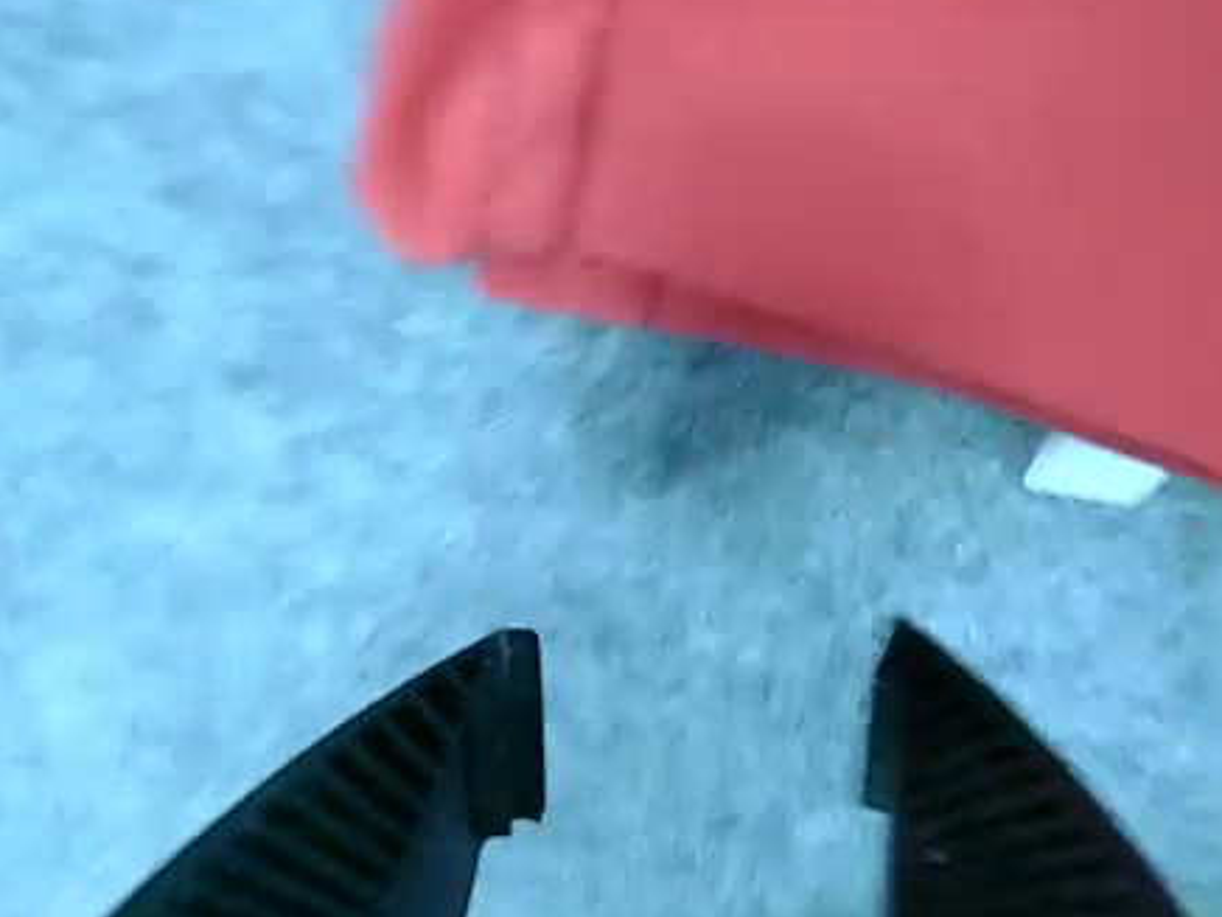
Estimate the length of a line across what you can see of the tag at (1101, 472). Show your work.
Real span ≈ 1.7 cm
Opposite edges: (1032, 459), (1159, 484)
Span in pixels = √((1159 - 1032)² + (484 - 459)²) = 129 px
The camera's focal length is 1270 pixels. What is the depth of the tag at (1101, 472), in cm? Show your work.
Depth = focal length × real span / span in pixels = 1270 × 1.7 / 129 = 16.7 cm
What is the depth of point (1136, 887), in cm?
9.2
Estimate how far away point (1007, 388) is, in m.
0.142
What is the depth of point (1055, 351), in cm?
14.0
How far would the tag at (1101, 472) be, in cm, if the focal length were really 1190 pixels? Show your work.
Depth = focal length × real span / span in pixels = 1190 × 1.7 / 129 = 15.7 cm
